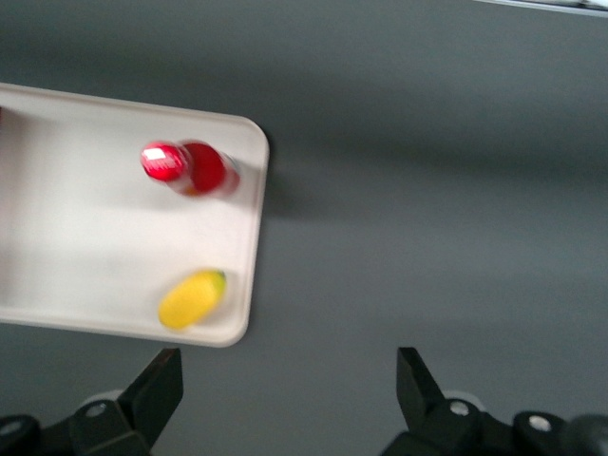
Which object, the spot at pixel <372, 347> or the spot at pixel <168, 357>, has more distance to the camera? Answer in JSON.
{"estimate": "spot at pixel <372, 347>"}

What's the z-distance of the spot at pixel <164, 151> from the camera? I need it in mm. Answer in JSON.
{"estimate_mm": 251}

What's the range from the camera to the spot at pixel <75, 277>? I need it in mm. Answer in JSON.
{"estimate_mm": 430}

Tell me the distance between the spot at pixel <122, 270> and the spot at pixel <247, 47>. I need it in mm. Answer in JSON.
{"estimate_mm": 300}

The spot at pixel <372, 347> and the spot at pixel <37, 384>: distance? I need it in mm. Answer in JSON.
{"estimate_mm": 409}

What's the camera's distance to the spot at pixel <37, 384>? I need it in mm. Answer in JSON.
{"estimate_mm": 437}

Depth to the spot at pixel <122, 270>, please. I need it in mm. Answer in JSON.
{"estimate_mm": 432}

